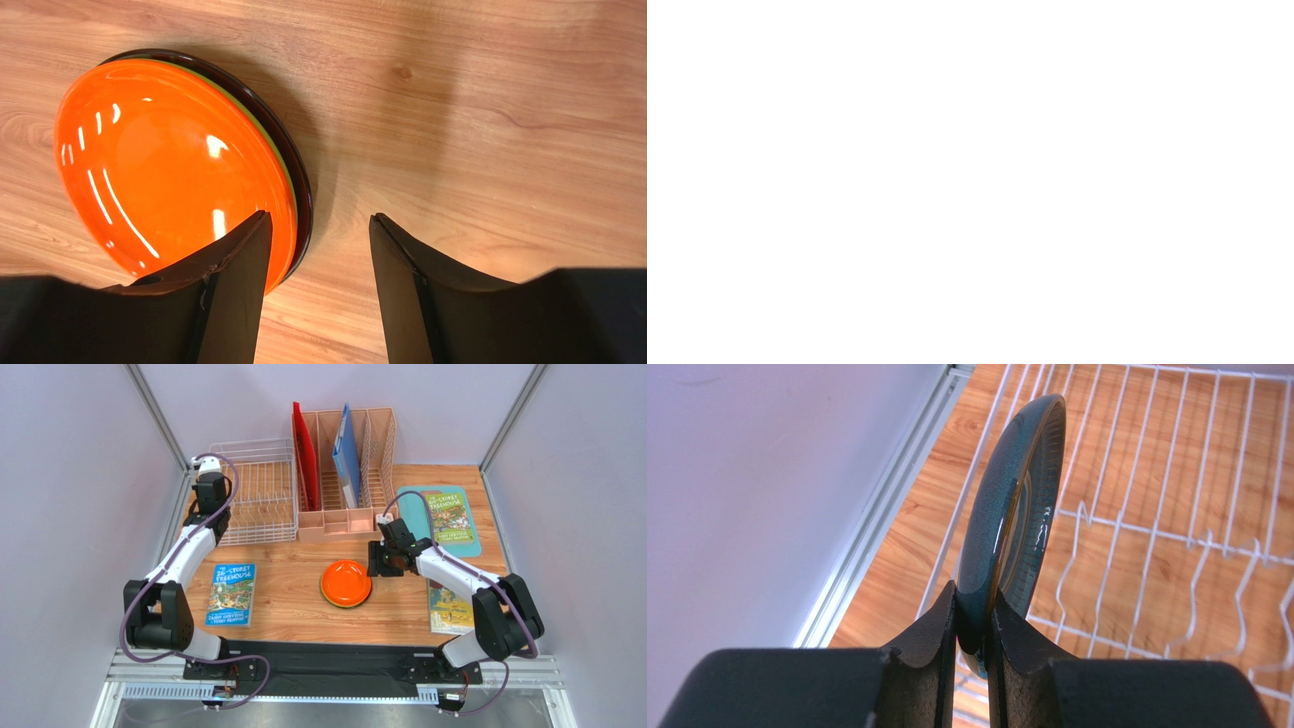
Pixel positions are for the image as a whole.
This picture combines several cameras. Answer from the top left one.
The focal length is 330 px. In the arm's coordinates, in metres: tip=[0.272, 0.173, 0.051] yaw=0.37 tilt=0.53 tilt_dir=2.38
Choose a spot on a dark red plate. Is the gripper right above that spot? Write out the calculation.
Dark red plate: at (300, 186)
Going straight down, the gripper lands at: (335, 184)
Gap right in the picture ≈ -0.013 m
Gap up in the picture ≈ 0.008 m
Picture right, in the arm's axes = (cos(yaw), sin(yaw)) = (cos(0.37), sin(0.37)) = (0.932, 0.362)
Picture up, in the arm's axes = (-sin(yaw), cos(yaw)) = (-0.362, 0.932)
Move = gap right × picture right + gap up × picture up = -0.013 × (0.932, 0.362) + 0.008 × (-0.362, 0.932) = (-0.015, 0.003) m
New position = tip + move = (0.272, 0.173) + (-0.015, 0.003) = (0.257, 0.176) m
Distance to move = √((-0.015)² + 0.003²) = 0.015 m
Lined up (within 0.02 m)? 0.015 < 0.02, so yes
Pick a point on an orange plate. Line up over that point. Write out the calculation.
Orange plate: at (167, 167)
Going straight down, the gripper lands at: (335, 184)
Gap right in the picture ≈ -0.096 m
Gap up in the picture ≈ 0.008 m
Picture right, in the arm's axes = (cos(yaw), sin(yaw)) = (cos(0.37), sin(0.37)) = (0.932, 0.362)
Picture up, in the arm's axes = (-sin(yaw), cos(yaw)) = (-0.362, 0.932)
Move = gap right × picture right + gap up × picture up = -0.096 × (0.932, 0.362) + 0.008 × (-0.362, 0.932) = (-0.092, -0.027) m
New position = tip + move = (0.272, 0.173) + (-0.092, -0.027) = (0.180, 0.146) m
Distance to move = √((-0.092)² + (-0.027)²) = 0.096 m
Lined up to begin with (within 0.02 m)? 0.096 ≥ 0.02, so no
